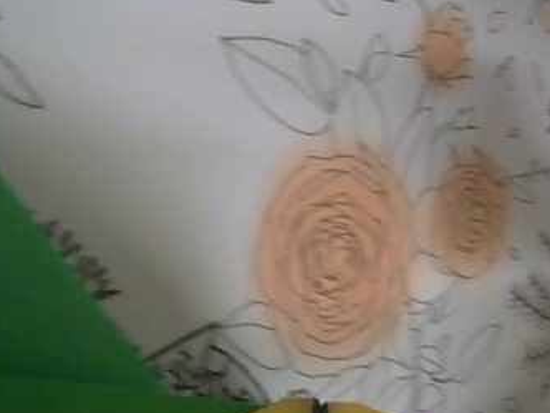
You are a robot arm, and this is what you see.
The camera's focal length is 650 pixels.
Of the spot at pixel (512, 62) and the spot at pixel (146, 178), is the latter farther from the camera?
no
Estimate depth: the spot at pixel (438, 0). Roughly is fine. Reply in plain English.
Approximately 14 centimeters.
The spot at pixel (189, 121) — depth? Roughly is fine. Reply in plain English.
Somewhere near 10 centimeters.
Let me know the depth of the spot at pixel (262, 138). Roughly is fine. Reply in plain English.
The spot at pixel (262, 138) sits about 11 centimeters away.
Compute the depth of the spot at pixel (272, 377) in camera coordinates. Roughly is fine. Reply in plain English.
Around 11 centimeters.
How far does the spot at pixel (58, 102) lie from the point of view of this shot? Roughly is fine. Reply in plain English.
Looks like 9 centimeters.
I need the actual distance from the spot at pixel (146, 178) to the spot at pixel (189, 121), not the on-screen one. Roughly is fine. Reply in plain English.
1 centimeter or so.
